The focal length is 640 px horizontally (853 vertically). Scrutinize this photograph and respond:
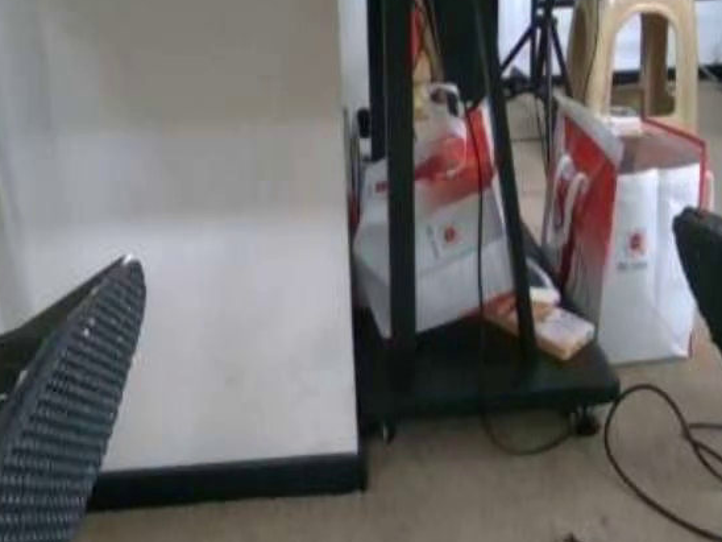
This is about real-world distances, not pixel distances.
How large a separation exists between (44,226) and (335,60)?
0.415 meters

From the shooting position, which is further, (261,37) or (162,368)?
(162,368)

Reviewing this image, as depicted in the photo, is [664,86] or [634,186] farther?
[664,86]

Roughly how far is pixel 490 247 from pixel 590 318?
0.907 feet

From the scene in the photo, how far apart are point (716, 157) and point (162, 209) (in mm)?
1919

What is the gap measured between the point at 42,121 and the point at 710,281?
0.833 m

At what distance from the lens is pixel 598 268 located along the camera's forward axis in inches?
45.03

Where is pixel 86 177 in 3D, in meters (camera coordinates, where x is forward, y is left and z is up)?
(0.815, 0.354, 0.090)

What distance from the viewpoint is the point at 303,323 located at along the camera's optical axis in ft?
2.938

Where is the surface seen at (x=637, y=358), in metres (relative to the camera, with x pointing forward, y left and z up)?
(1.194, -0.505, -0.118)

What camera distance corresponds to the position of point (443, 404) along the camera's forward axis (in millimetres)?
1024

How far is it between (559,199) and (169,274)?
77.9 centimetres

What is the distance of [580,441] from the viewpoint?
104.4cm

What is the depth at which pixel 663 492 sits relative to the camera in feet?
3.124

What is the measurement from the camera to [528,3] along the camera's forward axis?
2743 mm

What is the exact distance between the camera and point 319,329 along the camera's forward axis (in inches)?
35.43

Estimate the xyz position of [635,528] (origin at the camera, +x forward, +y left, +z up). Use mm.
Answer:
(903, -374, -262)

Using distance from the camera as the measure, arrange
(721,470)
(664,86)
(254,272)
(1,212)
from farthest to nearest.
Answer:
(664,86) → (721,470) → (254,272) → (1,212)

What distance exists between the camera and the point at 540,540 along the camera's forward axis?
35.34 inches

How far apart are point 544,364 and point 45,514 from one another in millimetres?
1047

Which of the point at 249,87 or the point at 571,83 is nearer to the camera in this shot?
the point at 249,87

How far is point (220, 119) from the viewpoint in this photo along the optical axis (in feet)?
2.627

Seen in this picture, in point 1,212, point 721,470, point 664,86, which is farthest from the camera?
point 664,86
